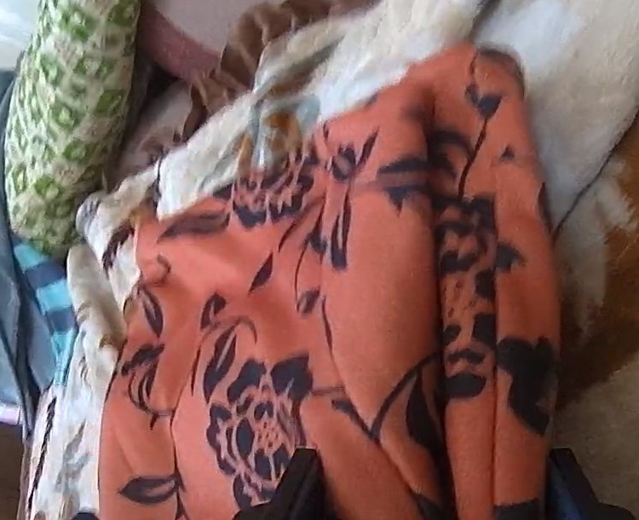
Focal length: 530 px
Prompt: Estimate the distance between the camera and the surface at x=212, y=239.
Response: Around 0.251 m.

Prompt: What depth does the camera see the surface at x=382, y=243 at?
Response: Around 0.143 m.

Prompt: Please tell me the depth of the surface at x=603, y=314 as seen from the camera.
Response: Around 0.143 m.

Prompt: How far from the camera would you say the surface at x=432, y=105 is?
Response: Around 0.172 m.

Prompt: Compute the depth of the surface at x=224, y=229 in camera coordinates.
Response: Around 0.249 m.

